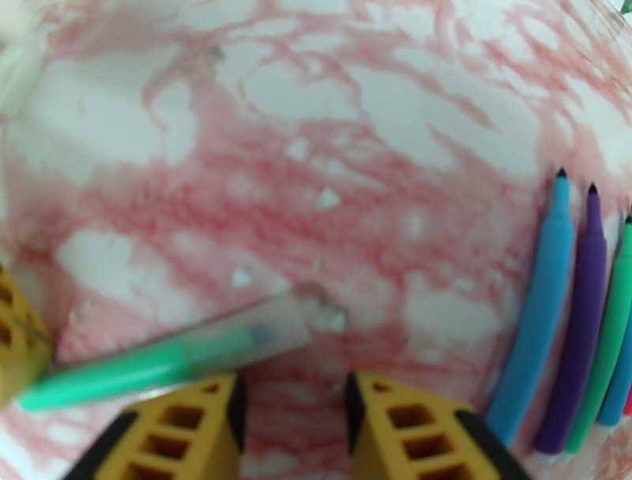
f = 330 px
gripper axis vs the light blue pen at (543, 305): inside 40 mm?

No

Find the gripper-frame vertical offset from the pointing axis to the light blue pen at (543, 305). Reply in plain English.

The TCP, moving up or down in the tool frame to center on the light blue pen at (543, 305), needs to go 2.0 cm up.

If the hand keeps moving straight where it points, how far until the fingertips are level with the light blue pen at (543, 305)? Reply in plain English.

The along-axis distance from the fingertips to the light blue pen at (543, 305) works out to 0.8 cm.

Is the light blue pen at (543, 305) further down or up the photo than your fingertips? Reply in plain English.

The light blue pen at (543, 305) is further up in the photo.

